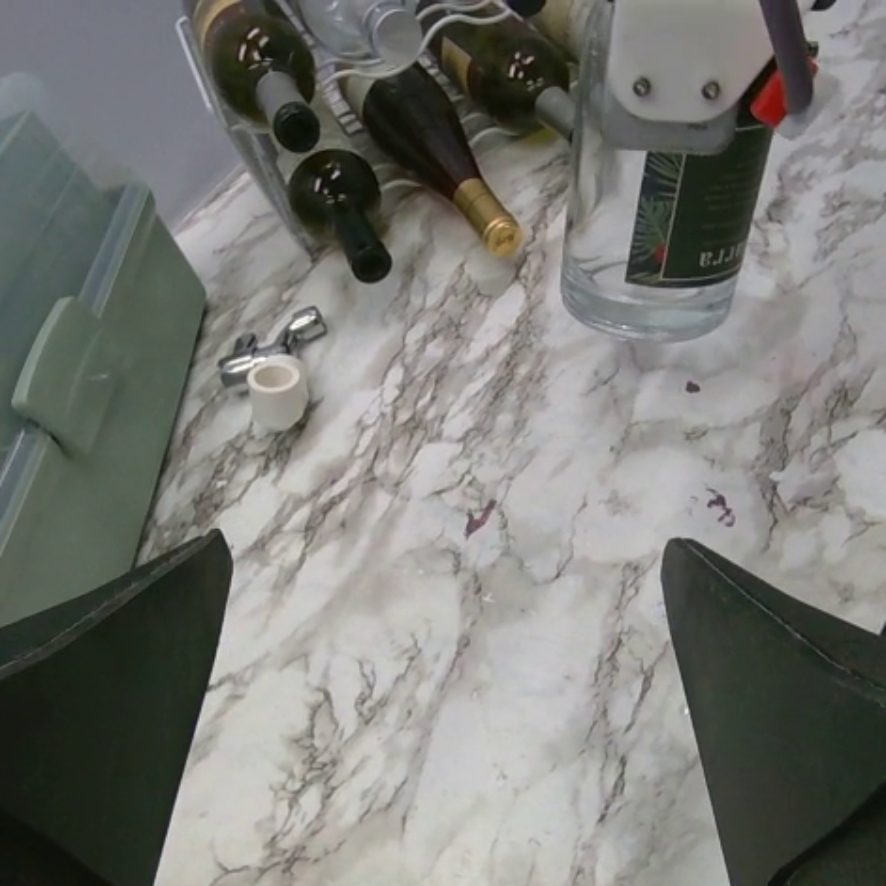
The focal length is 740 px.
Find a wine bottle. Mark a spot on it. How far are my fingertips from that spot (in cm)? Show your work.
Where the fingertips would meet: pixel (444, 554), depth: about 14.9 cm
Wine bottle: pixel (503, 64), depth: about 58.6 cm
Forward = object depth - fingertip depth = 58.6 - 14.9 = 43.7 cm
Right of the fingertips: about 2.7 cm
Down from the fingertips: about -33.5 cm
Distance = sqrt(forward^2 + right^2 + down^2) = sqrt(43.7^2 + 2.7^2 + (-33.5)^2) = 55.1 cm
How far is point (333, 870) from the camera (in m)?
0.344
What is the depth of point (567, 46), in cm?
61.3
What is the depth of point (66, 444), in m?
0.428
